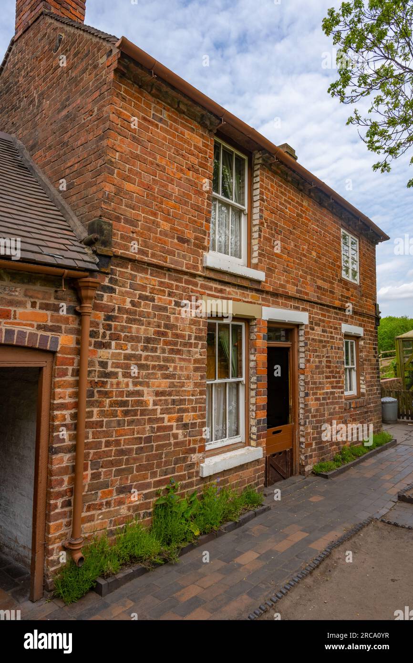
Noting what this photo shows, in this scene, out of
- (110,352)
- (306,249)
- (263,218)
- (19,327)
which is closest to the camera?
(19,327)

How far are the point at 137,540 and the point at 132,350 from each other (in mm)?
2024

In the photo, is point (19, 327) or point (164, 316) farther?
point (164, 316)

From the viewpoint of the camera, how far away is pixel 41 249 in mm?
3516

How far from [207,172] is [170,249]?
149 cm

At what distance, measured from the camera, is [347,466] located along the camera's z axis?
812cm

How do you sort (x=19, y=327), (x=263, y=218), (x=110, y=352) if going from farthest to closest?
1. (x=263, y=218)
2. (x=110, y=352)
3. (x=19, y=327)

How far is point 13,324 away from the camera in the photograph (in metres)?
3.39

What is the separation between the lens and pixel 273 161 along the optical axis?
259 inches

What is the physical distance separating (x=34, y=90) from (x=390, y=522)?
27.2 feet

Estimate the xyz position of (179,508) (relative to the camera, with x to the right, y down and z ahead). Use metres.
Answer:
(-0.32, 2.10, 4.51)

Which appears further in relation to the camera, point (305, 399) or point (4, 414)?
point (305, 399)

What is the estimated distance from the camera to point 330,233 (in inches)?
342

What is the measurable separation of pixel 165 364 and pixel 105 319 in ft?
3.32

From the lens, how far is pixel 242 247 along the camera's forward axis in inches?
249

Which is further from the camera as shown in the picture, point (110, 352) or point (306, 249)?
point (306, 249)

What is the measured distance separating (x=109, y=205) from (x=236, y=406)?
140 inches

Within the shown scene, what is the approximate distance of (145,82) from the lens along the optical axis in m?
4.55

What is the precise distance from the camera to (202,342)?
5199mm

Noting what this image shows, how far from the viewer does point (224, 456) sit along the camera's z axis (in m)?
5.47

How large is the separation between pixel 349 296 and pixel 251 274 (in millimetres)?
4512
